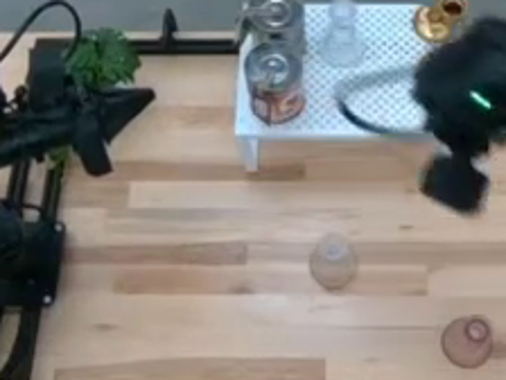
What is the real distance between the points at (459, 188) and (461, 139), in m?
0.06
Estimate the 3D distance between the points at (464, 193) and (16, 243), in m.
0.59
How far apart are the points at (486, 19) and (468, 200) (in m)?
0.18
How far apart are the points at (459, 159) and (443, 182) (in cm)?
2.7
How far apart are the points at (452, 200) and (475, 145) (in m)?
0.06
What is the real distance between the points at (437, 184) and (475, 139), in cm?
6.3
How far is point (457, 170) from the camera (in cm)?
64.7
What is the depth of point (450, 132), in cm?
68.1
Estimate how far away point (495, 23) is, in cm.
68.5
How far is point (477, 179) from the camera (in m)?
0.66
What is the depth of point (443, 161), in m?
0.65
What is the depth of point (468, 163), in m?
0.65
